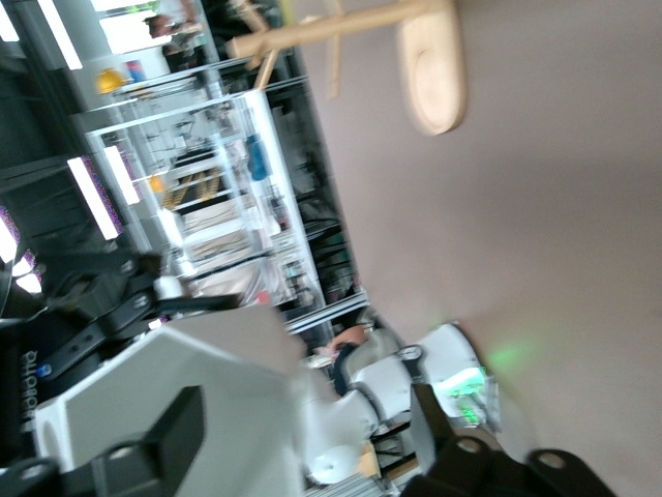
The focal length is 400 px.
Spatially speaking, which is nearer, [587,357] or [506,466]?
[506,466]

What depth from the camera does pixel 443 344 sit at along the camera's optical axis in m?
0.799

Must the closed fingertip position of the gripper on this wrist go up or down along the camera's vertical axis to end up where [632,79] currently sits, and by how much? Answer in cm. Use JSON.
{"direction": "up", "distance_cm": 21.2}

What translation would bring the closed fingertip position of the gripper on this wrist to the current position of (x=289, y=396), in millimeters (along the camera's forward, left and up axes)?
(42, 12, -16)

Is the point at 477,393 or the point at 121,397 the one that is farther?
the point at 477,393

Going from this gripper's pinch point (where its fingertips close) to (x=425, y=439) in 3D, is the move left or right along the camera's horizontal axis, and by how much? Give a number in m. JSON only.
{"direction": "right", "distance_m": 0.040}

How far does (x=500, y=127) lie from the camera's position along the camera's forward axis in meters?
0.529

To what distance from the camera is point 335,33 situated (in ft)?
1.758

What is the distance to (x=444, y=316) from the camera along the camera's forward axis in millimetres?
874

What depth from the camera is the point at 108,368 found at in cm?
18.4

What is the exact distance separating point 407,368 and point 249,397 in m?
0.625

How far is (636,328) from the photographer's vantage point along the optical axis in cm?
43.3

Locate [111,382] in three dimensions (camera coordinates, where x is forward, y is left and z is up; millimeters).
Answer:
(181, 101, -60)

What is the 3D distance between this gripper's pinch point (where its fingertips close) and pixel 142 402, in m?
0.081

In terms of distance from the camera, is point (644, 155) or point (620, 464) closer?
point (644, 155)

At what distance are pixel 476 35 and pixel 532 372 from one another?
0.507 metres

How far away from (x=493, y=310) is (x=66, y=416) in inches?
25.46

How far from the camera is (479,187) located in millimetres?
614

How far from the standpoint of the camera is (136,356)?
186mm

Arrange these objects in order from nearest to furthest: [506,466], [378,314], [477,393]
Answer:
1. [506,466]
2. [477,393]
3. [378,314]

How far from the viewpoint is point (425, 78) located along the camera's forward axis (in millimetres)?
626

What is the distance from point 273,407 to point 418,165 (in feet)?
2.112

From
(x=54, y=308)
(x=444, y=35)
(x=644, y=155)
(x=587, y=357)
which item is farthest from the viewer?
(x=444, y=35)

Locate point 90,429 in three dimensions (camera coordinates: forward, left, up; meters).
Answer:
(0.173, 0.106, -0.078)

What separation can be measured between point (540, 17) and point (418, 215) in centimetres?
45.3

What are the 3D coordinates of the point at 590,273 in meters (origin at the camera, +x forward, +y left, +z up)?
(0.467, -0.302, -0.028)

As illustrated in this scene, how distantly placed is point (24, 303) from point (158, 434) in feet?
0.648
